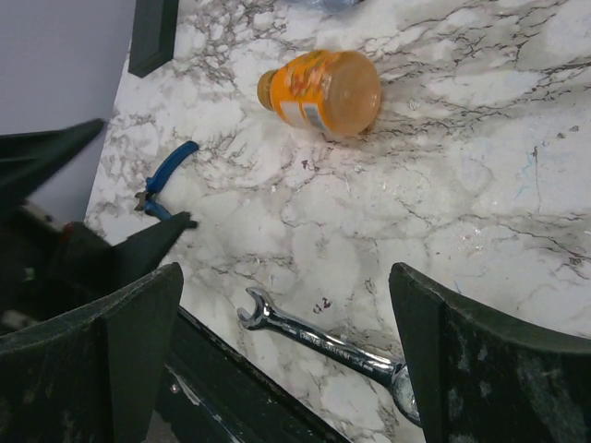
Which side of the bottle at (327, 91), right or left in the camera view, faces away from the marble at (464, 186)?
Left.
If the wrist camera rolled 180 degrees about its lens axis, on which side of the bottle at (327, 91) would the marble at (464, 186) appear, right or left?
Left.
